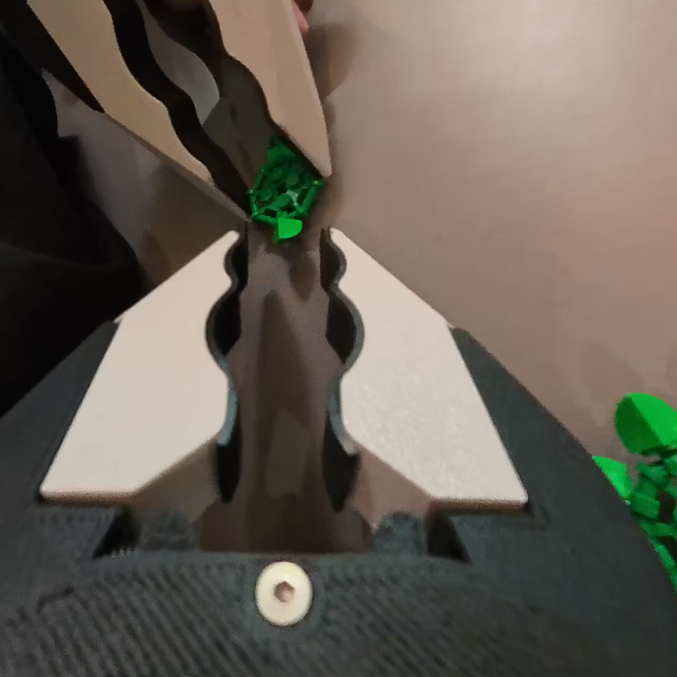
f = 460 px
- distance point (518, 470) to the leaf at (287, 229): 10.0 cm.
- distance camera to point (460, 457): 7.4 cm.
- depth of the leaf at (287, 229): 14.6 cm.
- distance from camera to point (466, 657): 5.2 cm.
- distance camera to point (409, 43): 15.2 cm.
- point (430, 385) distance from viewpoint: 8.5 cm.
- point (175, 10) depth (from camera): 17.4 cm.
